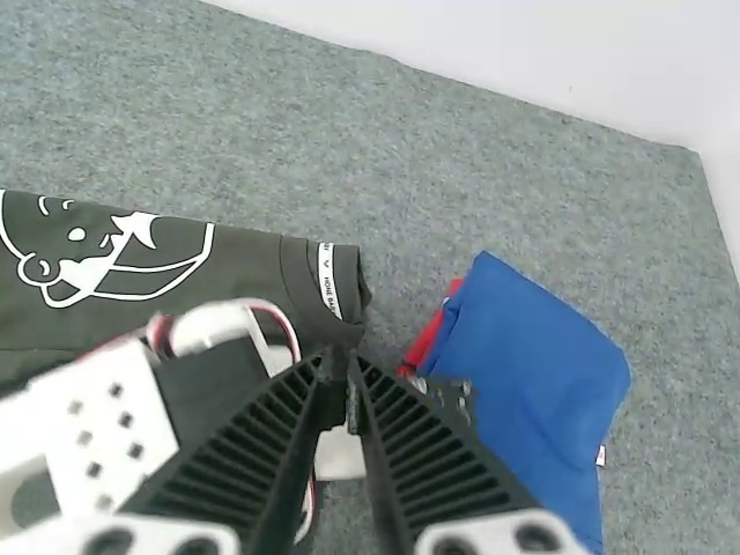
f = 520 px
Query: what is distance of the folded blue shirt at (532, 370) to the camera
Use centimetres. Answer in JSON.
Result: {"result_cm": 35.3}
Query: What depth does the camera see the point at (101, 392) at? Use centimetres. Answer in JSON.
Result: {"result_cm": 12.9}
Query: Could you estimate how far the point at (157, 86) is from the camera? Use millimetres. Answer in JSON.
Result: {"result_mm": 418}
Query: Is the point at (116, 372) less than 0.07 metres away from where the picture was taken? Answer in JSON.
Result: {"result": false}
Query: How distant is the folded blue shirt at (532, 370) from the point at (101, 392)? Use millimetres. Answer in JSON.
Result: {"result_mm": 284}
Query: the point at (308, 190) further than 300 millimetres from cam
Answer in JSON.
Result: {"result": true}
